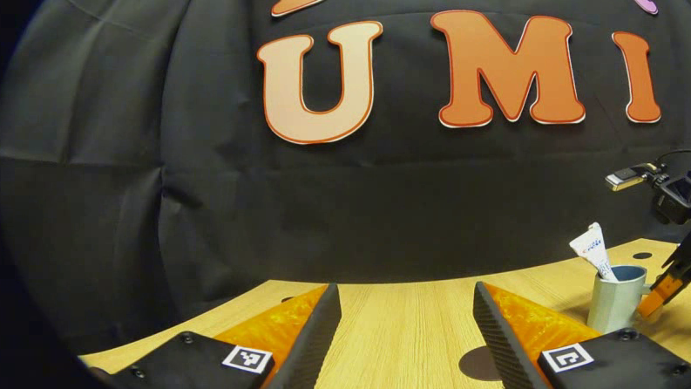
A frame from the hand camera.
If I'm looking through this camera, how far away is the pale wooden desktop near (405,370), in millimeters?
315 mm
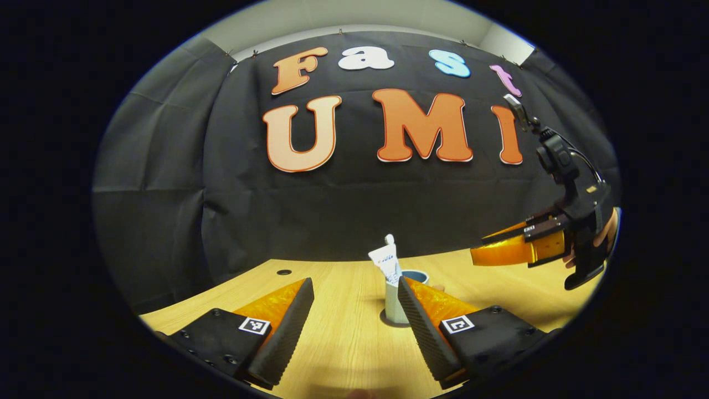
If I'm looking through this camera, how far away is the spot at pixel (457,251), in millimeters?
651 mm
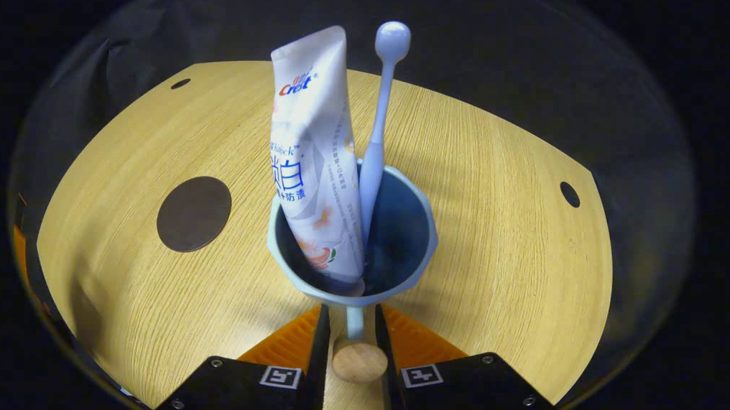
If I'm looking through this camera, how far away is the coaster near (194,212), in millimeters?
209 mm
